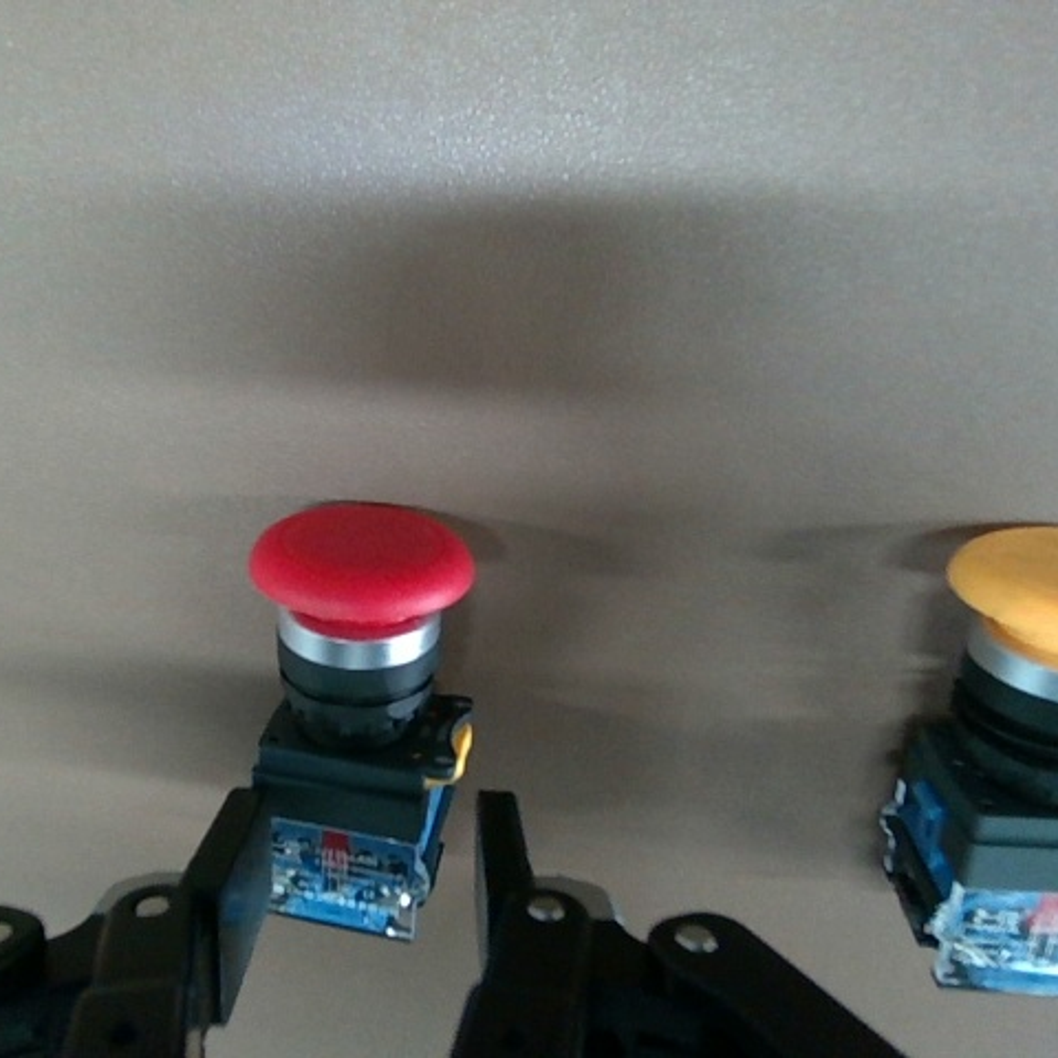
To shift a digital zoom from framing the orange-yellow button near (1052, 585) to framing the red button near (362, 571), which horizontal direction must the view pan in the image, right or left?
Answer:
left
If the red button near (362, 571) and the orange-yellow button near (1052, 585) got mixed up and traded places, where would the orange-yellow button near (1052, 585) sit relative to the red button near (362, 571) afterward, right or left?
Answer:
left
